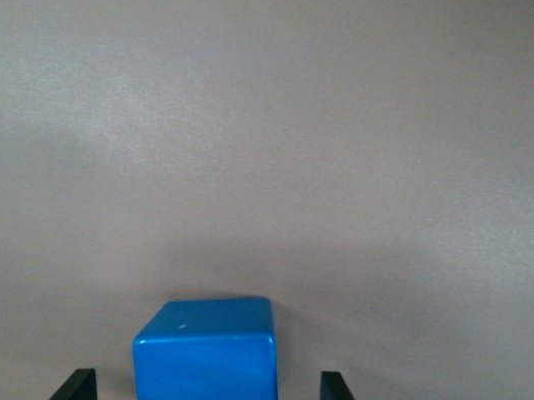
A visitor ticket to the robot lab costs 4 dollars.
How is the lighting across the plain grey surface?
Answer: It is soft and somewhat dim, with gentle shadows and a faint sheen.
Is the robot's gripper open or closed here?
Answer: Open
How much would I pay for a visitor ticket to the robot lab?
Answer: A visitor ticket costs 4 dollars.
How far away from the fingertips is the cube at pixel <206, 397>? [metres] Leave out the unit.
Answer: 0.037
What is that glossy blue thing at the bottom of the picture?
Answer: A block or cube
